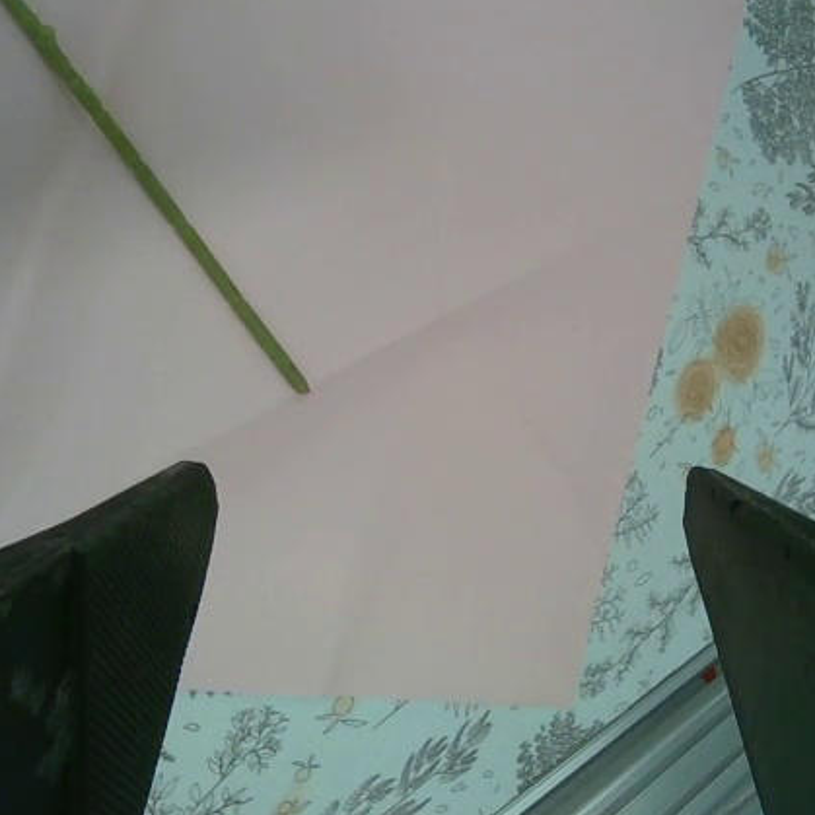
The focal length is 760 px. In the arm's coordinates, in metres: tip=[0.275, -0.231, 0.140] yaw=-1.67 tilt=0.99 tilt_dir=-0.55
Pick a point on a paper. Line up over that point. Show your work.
Paper: at (409, 170)
Where the gripper would land: (238, 433)
Offset right in the picture ~ 0.063 m
Offset up in the picture ~ 0.097 m
Picture right, in the arm's axes = (cos(yaw), sin(yaw)) = (cos(-1.67), sin(-1.67)) = (-0.099, -0.995)
Picture up, in the arm's axes = (-sin(yaw), cos(yaw)) = (0.995, -0.099)
Move = offset right * picture right + offset up * picture up = 0.063 * (-0.099, -0.995) + 0.097 * (0.995, -0.099) = (0.090, -0.072) m
New position = tip + move = (0.275, -0.231) + (0.090, -0.072) = (0.365, -0.303) m
Distance to move = sqrt(0.090**2 + (-0.072)**2) = 0.115 m
Lined up before the move (within 0.02 m)? 0.115 >= 0.02, so no
